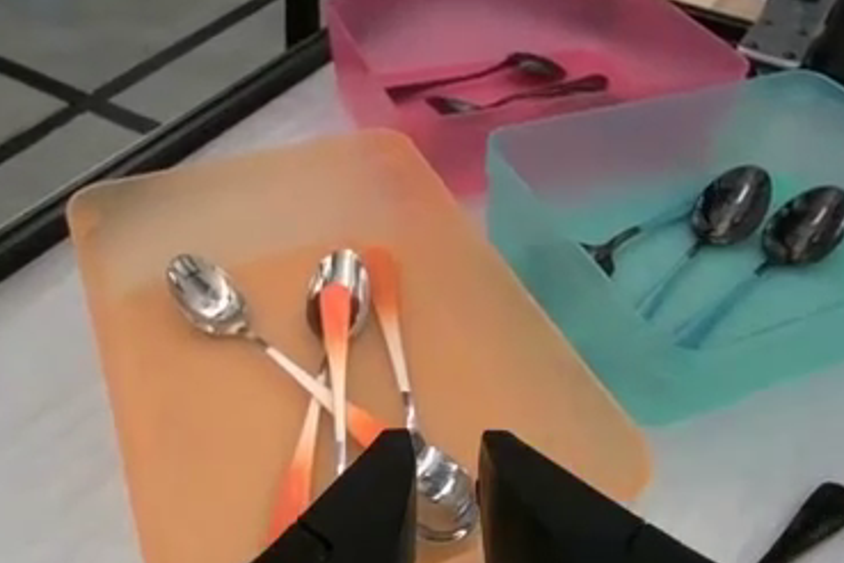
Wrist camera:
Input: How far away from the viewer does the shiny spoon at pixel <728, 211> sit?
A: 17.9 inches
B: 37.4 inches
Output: A
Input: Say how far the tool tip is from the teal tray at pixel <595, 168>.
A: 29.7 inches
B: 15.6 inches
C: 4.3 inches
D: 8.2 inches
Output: B
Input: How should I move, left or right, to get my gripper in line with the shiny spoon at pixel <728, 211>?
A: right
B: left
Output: A
